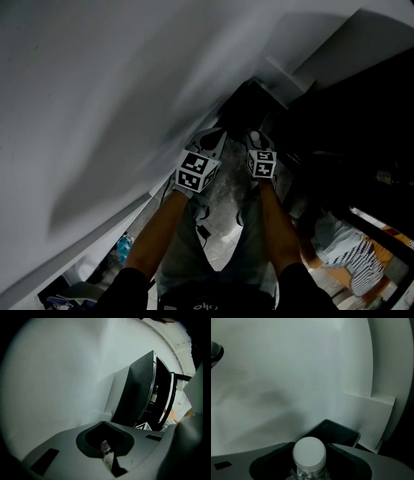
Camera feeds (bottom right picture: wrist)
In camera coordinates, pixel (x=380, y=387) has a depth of 11.8 inches.
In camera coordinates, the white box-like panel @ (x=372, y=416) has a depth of 11.3 inches.
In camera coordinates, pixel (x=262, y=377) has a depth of 8.1 inches.
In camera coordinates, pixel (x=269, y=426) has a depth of 9.3 inches.
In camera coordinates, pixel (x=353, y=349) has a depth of 11.2 inches.
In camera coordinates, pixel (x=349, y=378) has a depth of 13.7 inches.
